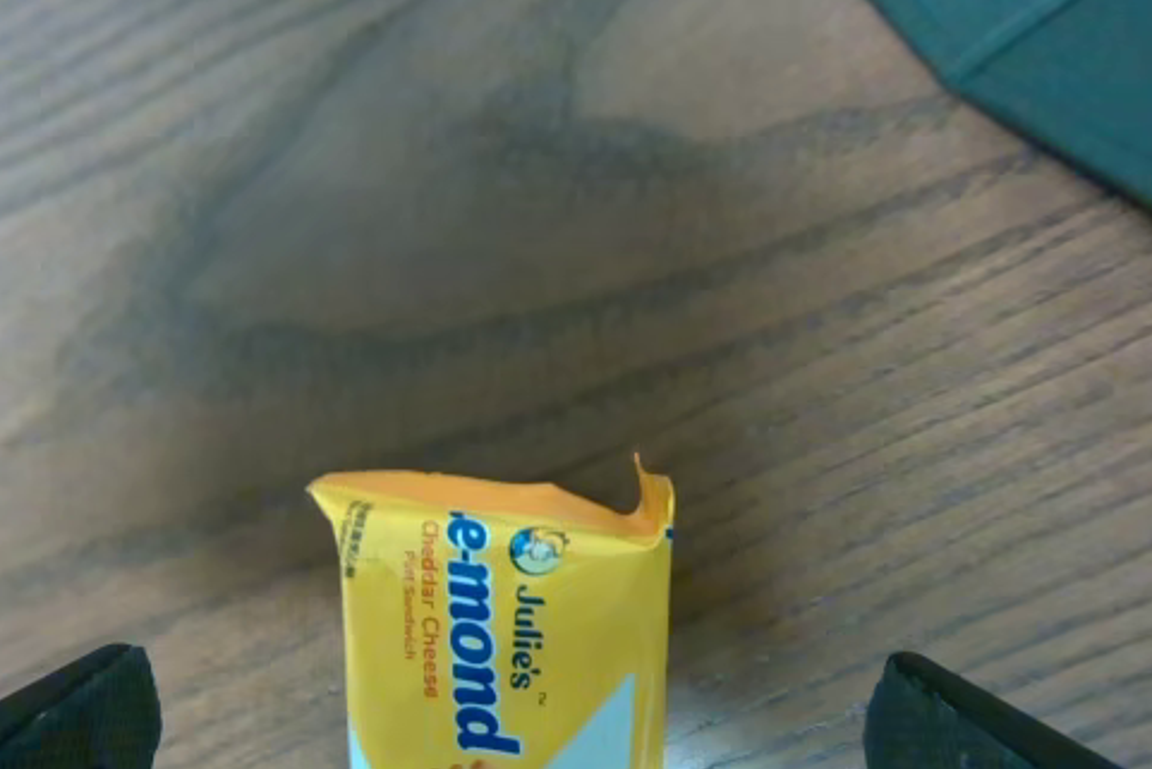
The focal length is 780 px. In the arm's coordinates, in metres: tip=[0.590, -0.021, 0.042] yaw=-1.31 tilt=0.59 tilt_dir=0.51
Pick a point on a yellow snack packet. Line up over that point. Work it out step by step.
Yellow snack packet: pixel (504, 578)
Going straight down, the gripper lands at: (515, 669)
Gap right in the picture ≈ -0.001 m
Gap up in the picture ≈ 0.013 m
Picture right, in the arm's axes = (cos(yaw), sin(yaw)) = (cos(-1.31), sin(-1.31)) = (0.258, -0.966)
Picture up, in the arm's axes = (-sin(yaw), cos(yaw)) = (0.966, 0.258)
Move = gap right × picture right + gap up × picture up = -0.001 × (0.258, -0.966) + 0.013 × (0.966, 0.258) = (0.012, 0.004) m
Target = tip + move = (0.590, -0.021) + (0.012, 0.004) = (0.602, -0.017) m
Length of the move = √(0.012² + 0.004²) = 0.013 m
Lined up already (within 0.02 m)? 0.013 < 0.02, so yes
